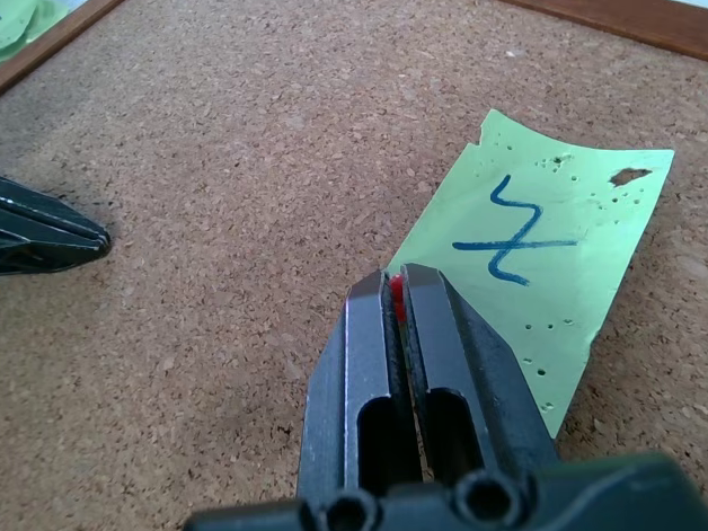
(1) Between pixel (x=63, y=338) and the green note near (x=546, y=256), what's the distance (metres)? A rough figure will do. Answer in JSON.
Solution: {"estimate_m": 0.14}
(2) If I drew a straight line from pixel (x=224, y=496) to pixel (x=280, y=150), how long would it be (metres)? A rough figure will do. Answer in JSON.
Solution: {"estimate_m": 0.10}
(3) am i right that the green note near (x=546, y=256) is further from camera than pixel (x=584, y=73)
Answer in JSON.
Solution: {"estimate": false}
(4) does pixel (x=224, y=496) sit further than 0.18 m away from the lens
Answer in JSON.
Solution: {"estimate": false}
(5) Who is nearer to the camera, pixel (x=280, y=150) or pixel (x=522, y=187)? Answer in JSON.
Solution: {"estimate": "pixel (x=522, y=187)"}
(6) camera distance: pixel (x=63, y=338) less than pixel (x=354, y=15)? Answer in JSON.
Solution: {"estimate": true}
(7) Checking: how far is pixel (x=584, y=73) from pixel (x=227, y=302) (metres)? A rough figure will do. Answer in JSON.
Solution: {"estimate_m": 0.13}
